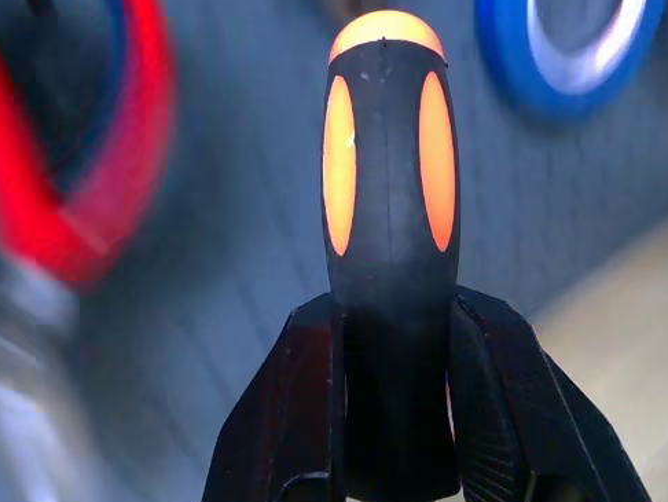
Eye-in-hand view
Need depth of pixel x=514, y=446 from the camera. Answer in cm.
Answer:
Close to 6.1 cm.
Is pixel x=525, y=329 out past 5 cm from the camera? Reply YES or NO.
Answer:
YES
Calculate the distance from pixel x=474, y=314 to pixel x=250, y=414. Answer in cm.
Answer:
That's roughly 3.6 cm.
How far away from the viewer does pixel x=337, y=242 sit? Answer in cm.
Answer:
I'd estimate 9.0 cm.
